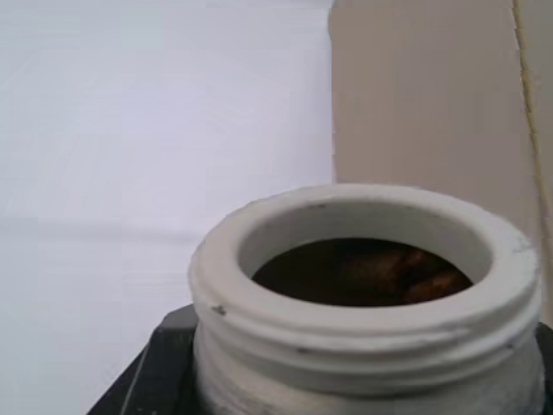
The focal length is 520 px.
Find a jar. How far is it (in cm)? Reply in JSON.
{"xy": [410, 403], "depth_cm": 5.5}
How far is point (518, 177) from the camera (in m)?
0.281
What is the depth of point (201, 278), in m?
0.060
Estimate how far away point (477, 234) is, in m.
0.065
